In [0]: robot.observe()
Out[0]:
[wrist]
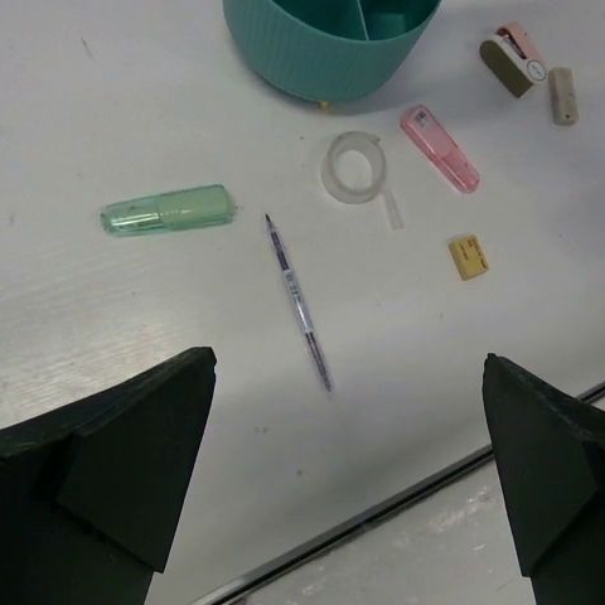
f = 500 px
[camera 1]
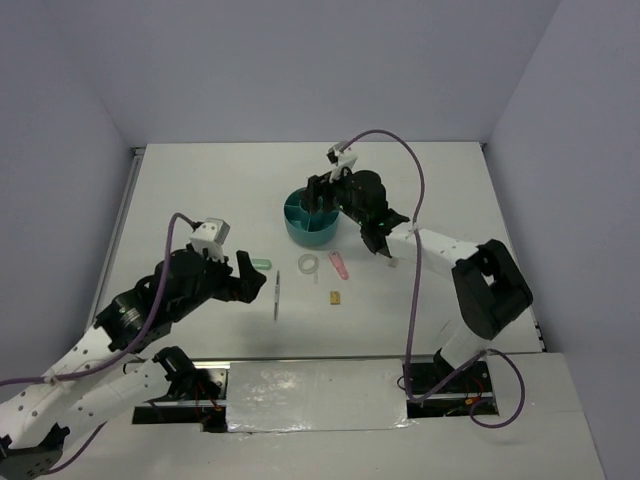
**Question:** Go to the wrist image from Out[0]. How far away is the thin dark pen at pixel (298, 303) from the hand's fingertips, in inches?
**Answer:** 8.6

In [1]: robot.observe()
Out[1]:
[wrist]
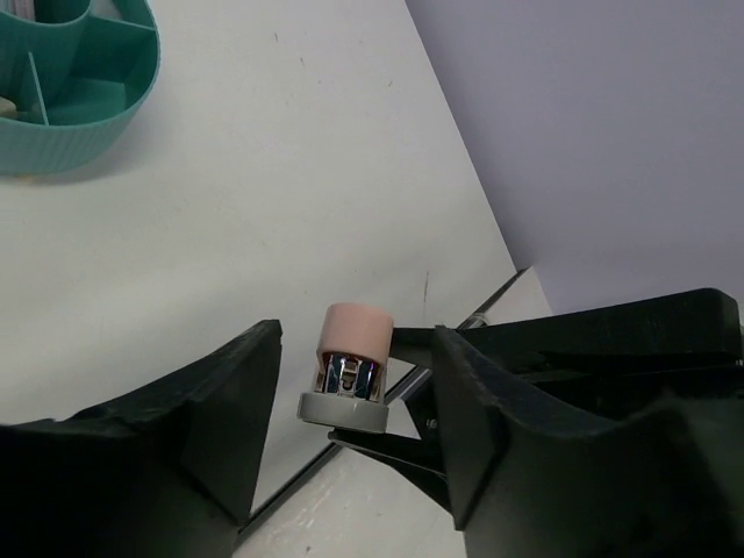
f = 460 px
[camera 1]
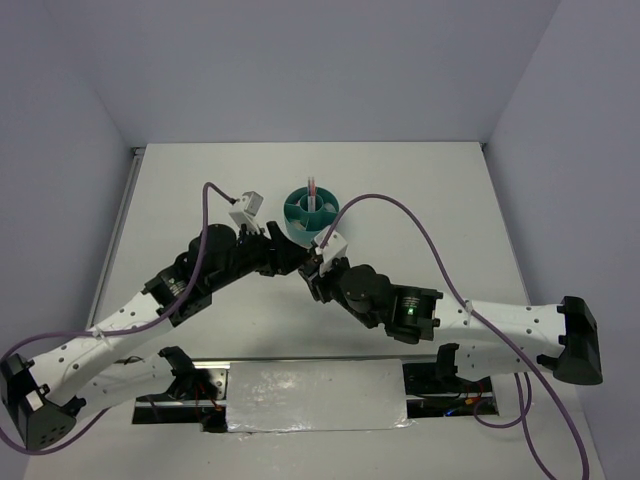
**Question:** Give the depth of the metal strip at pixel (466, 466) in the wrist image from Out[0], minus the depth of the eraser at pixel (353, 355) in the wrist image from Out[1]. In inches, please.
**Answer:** 9.9

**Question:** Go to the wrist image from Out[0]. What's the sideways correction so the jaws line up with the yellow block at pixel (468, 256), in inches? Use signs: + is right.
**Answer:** +3.5

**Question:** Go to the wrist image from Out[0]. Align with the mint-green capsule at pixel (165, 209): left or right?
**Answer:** left

